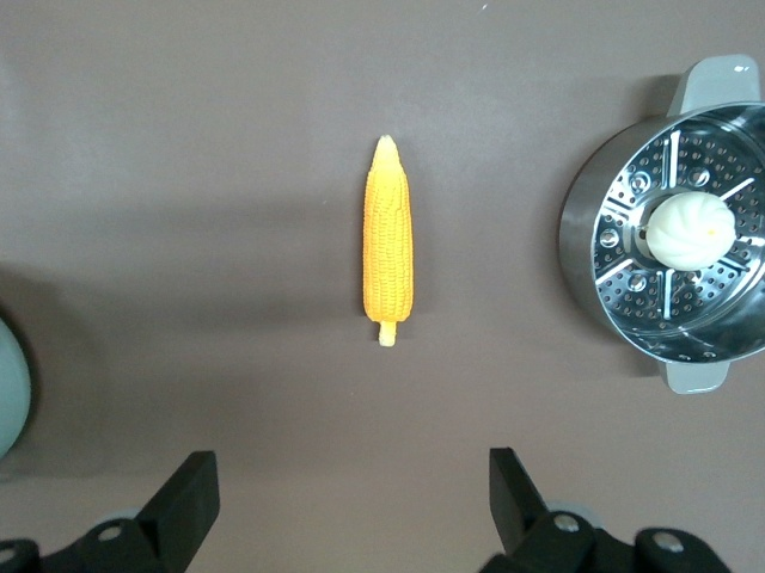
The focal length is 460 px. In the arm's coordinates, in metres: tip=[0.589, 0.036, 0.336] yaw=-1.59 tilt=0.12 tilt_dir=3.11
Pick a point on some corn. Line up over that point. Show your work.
Corn: pixel (389, 273)
Spot straight below the gripper: (371, 279)
Gap right in the picture ≈ 0.017 m
Gap up in the picture ≈ 0.006 m
Picture right, in the arm's axes = (cos(yaw), sin(yaw)) = (cos(-1.59), sin(-1.59)) = (-0.019, -1.000)
Picture up, in the arm's axes = (-sin(yaw), cos(yaw)) = (1.000, -0.019)
Move = gap right · picture right + gap up · picture up = 0.017 · (-0.019, -1.000) + 0.006 · (1.000, -0.019) = (0.006, -0.017) m
Goal = tip + move = (0.589, 0.036) + (0.006, -0.017) = (0.595, 0.019) m
Length of the move = √(0.006² + (-0.017)²) = 0.018 m
Lined up before moving (within 0.02 m)? 0.018 < 0.02, so yes
